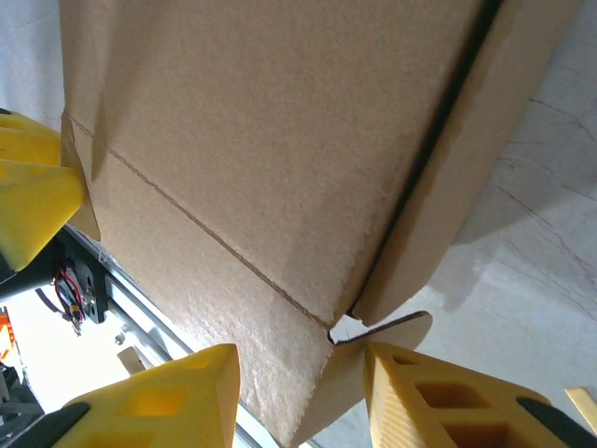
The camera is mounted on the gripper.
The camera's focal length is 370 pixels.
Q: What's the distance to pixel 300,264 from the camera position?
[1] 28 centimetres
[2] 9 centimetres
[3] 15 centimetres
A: 2
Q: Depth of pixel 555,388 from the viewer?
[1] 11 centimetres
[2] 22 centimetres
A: 1
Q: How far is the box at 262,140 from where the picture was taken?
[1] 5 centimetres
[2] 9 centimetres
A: 2
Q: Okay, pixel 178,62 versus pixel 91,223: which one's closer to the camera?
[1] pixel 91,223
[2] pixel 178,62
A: 2
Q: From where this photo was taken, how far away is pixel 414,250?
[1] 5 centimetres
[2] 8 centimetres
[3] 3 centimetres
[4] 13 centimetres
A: 2
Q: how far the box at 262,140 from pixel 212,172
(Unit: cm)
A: 2 centimetres.
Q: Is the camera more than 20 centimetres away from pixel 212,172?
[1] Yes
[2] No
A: 2
